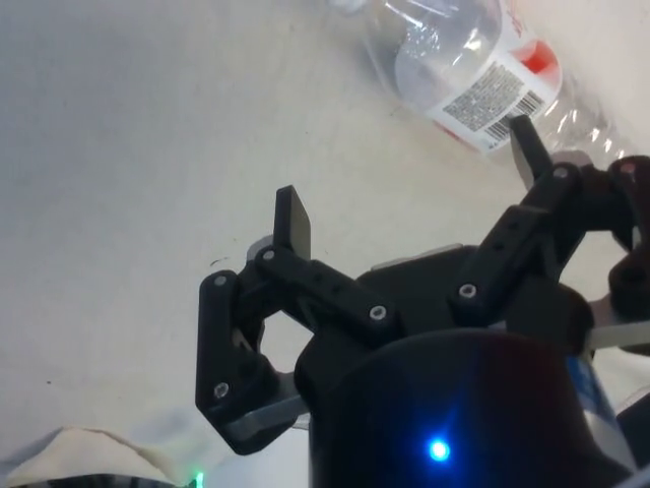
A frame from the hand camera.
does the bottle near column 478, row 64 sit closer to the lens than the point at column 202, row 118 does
yes
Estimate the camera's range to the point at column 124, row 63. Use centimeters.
about 31.9 centimeters
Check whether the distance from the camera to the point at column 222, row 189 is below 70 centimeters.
yes
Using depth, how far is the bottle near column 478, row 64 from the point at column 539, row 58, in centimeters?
about 3.4 centimeters
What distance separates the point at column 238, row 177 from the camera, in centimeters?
about 39.0 centimeters
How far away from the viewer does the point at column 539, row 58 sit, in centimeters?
about 29.0 centimeters
